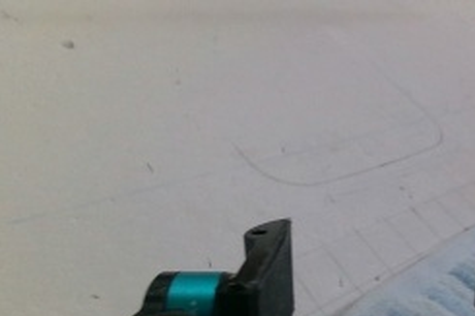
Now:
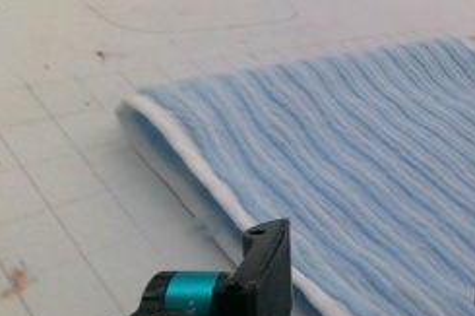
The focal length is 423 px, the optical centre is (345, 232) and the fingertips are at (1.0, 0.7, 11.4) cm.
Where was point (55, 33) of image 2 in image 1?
[209, 201]
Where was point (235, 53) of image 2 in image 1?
[397, 209]
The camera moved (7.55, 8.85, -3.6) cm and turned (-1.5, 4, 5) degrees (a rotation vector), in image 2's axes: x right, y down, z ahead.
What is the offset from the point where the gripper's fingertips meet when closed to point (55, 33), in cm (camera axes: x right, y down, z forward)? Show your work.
Match in image 1: (209, 201)
Lens distortion: small
Without the rotation = (209, 201) rotated by (1.5, -4, -5) degrees = (173, 203)
Parallax in y = 203 − 33 = 170 px
Pixels from centre = 203 − 232 = -29 px
Depth = (focal length × move down − pixels from centre × move ahead) / parallax = (423 × 8.85 − (-29) × (-3.6)) / 170 = (3743.55 − 104.4) / 170 = 3639.15 / 170 = 21.4 cm
Right of the camera ≈ -14.9 cm
Down from the camera ≈ -10.2 cm
Offset = (right, down, depth) − fingertips = (-14.9, -10.2, 21.4) − (1.0, 0.7, 11.4) = (-15.9, -10.9, 10.0) cm
Between the fingers? no
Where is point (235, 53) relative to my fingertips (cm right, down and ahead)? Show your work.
Match in image 1: (397, 209)
Lens distortion: small
Without the rotation = (397, 209) rotated by (1.5, -4, -5) degrees = (365, 195)
Parallax in y = 195 − 53 = 142 px
Pixels from centre = 195 − 232 = -37 px
Depth = (focal length × move down − pixels from centre × move ahead) / parallax = (423 × 8.85 − (-37) × (-3.6)) / 142 = (3743.55 − 133.2) / 142 = 3610.35 / 142 = 25.4 cm
Right of the camera ≈ -6.7 cm
Down from the camera ≈ -10.9 cm
Offset = (right, down, depth) − fingertips = (-6.7, -10.9, 25.4) − (1.0, 0.7, 11.4) = (-7.7, -11.6, 14.0) cm
Between the fingers? no
